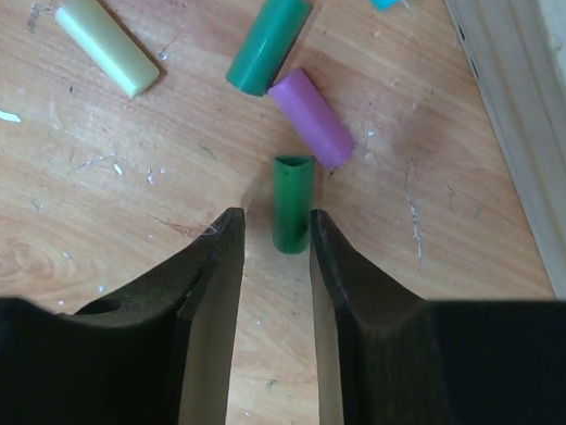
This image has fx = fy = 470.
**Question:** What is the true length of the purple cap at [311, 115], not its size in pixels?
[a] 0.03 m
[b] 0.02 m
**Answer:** a

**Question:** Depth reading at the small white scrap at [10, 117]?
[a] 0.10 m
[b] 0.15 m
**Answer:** b

